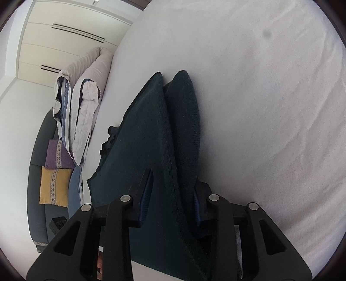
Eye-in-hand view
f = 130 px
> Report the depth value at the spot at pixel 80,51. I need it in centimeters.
150.5 cm.
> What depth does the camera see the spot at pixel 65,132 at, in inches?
24.8 in.
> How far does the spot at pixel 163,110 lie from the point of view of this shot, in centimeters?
14.1 cm.
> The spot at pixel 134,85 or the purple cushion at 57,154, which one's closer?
The spot at pixel 134,85.
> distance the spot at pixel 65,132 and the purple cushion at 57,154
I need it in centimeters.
64.0 cm.
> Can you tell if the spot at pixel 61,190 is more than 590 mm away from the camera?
Yep.
